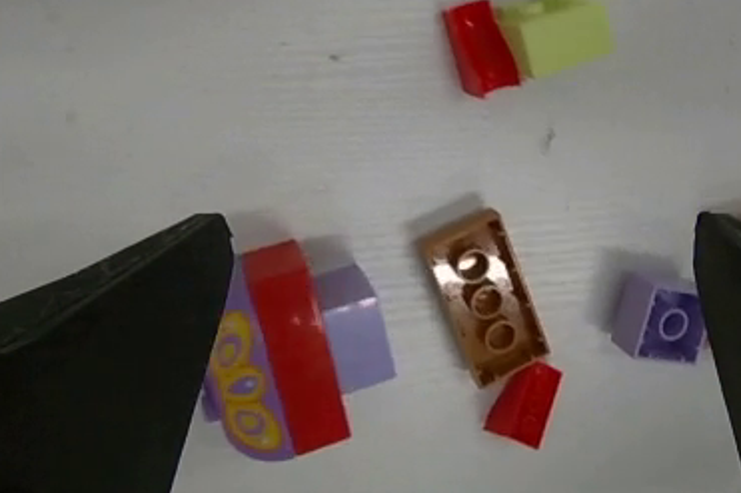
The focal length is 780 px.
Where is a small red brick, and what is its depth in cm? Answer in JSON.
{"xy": [524, 404], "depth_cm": 30.6}
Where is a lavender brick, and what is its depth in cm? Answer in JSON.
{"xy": [662, 318], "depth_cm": 31.2}
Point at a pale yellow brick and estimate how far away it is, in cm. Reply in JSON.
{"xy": [556, 30], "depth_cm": 26.3}
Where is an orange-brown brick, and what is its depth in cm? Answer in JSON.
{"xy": [484, 296], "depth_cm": 29.9}
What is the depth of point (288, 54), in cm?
26.3
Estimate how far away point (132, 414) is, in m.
0.11
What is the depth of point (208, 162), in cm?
26.0
